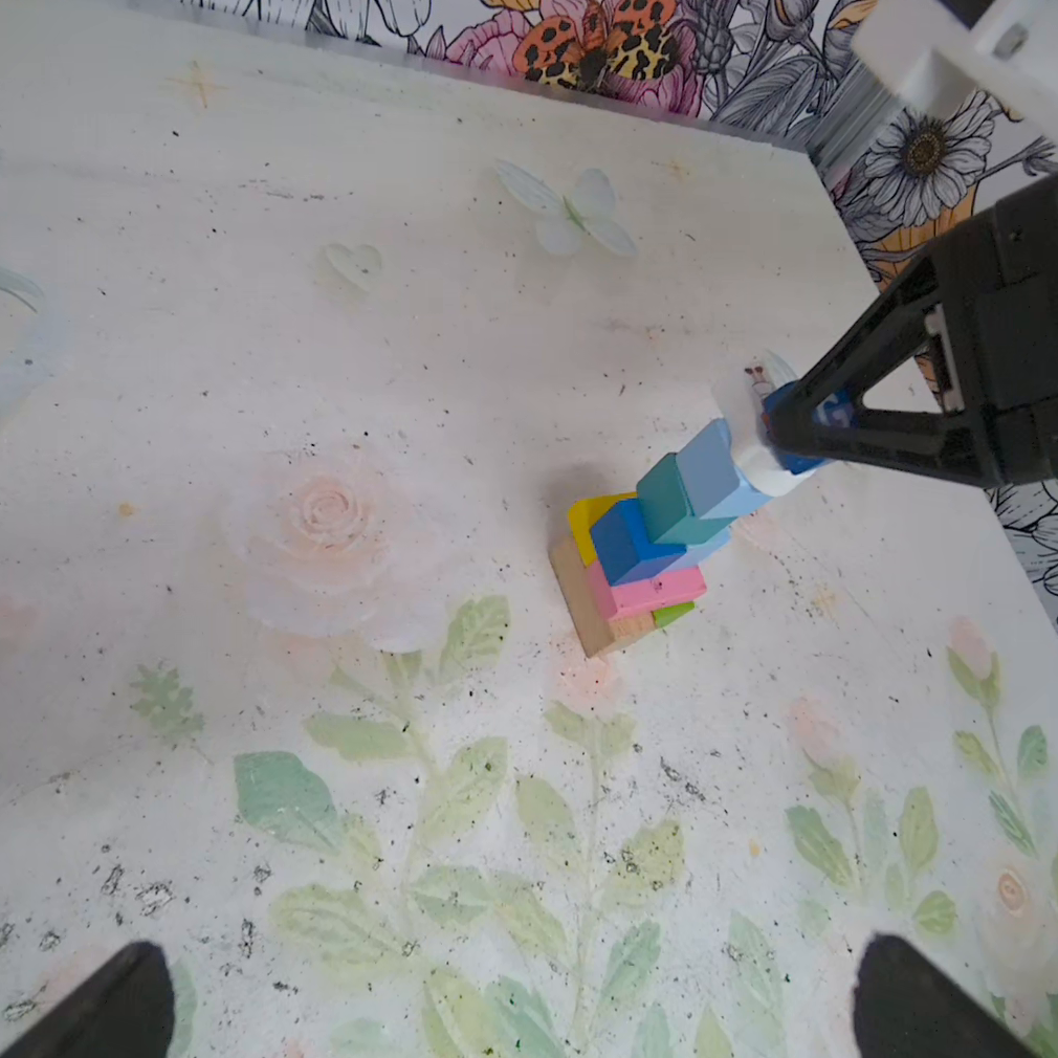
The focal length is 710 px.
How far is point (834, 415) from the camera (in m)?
0.26
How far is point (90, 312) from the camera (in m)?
0.34
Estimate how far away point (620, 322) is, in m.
0.50
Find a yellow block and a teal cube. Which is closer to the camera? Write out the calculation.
Yellow block: pixel (589, 507), depth ≈ 36.4 cm
Teal cube: pixel (665, 498), depth ≈ 31.7 cm
Depths: 31.7 < 36.4
Closer: teal cube
